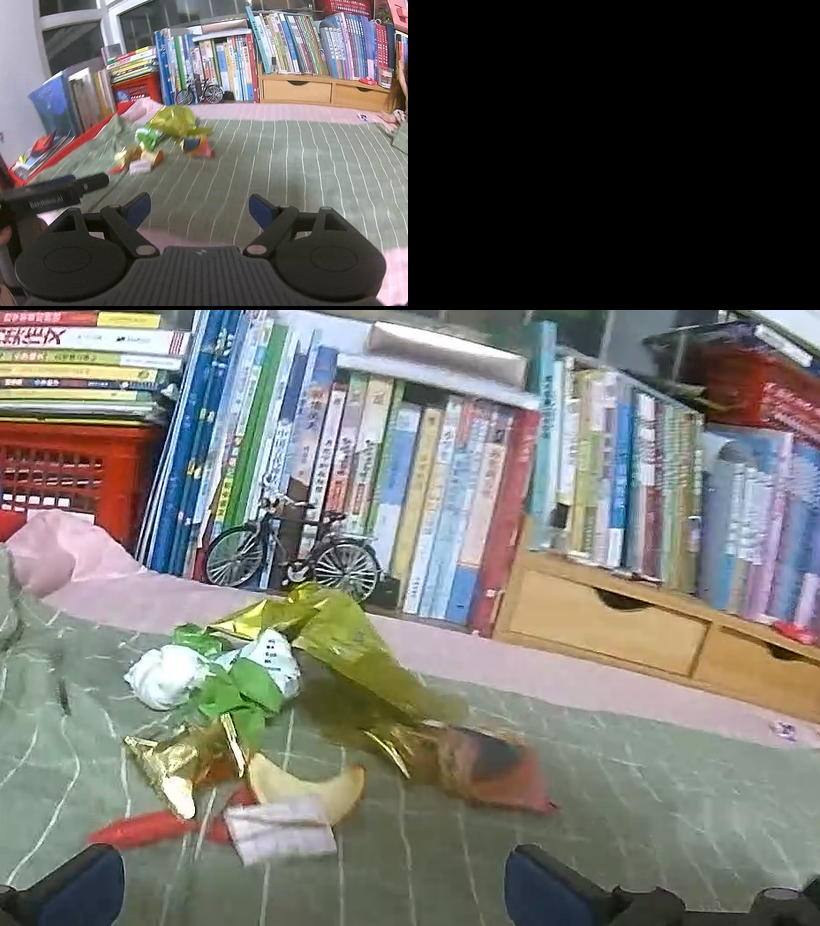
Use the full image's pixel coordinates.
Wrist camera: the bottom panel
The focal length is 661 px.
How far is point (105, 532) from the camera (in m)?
0.569
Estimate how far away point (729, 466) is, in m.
0.591
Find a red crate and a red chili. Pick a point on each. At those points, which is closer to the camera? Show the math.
Red crate: pixel (41, 468), depth ≈ 54.9 cm
Red chili: pixel (138, 830), depth ≈ 25.2 cm
Comparison: 25.2 < 54.9
Closer to the camera: red chili
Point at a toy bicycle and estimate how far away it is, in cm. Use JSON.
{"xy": [293, 556], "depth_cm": 63.0}
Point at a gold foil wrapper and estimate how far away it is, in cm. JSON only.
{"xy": [324, 640], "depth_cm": 32.2}
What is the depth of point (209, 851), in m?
0.260
